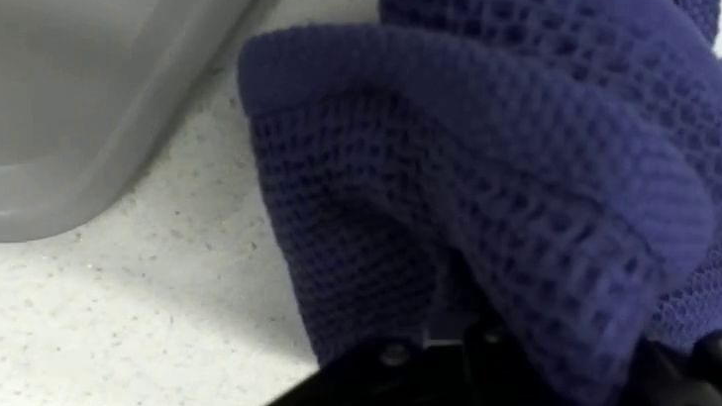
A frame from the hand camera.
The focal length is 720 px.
the spot at pixel (x=27, y=302)/the spot at pixel (x=643, y=165) closer to camera:
The spot at pixel (x=643, y=165).
spatial distance the purple-blue cloth at (x=534, y=144) to the spot at pixel (x=179, y=264):
7.0 inches.
the spot at pixel (x=575, y=392)/the spot at pixel (x=179, y=264) farther from lens:
The spot at pixel (x=179, y=264).
the purple-blue cloth at (x=534, y=144) distance from lens:
4.6 inches.
the spot at pixel (x=577, y=202) distance from lens:
4.4 inches.
the spot at pixel (x=577, y=202)–the spot at pixel (x=626, y=253) distance:
0.4 inches.
